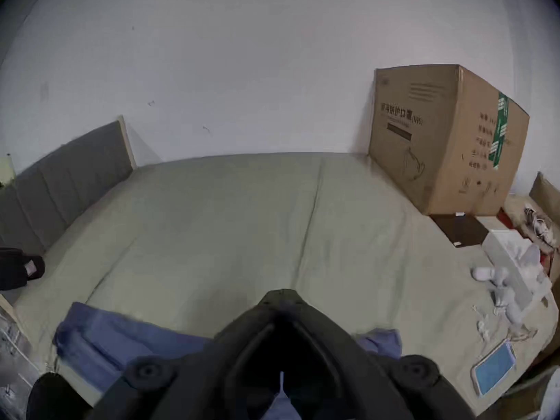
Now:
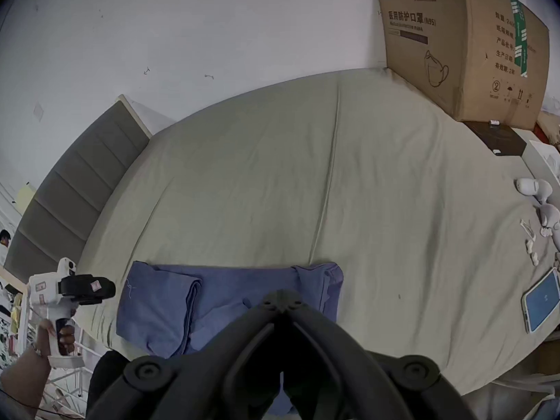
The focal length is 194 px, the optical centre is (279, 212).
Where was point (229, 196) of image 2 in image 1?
[203, 262]
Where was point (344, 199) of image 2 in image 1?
[312, 287]
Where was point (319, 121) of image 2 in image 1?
[298, 204]
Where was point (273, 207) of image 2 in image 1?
[245, 284]
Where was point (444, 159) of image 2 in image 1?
[406, 254]
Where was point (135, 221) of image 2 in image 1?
[104, 255]
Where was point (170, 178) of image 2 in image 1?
[147, 223]
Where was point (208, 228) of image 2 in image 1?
[179, 289]
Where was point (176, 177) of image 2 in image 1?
[153, 224]
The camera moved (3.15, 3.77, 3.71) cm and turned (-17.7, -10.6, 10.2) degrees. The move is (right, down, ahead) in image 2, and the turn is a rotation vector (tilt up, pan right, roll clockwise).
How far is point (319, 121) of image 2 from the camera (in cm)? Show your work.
Match in image 1: (298, 204)
Lens distortion: too large to triangulate
Estimated depth ≈ 51.0 cm
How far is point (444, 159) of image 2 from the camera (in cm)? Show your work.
Match in image 1: (406, 254)
Lens distortion: too large to triangulate
Estimated depth ≈ 31.6 cm
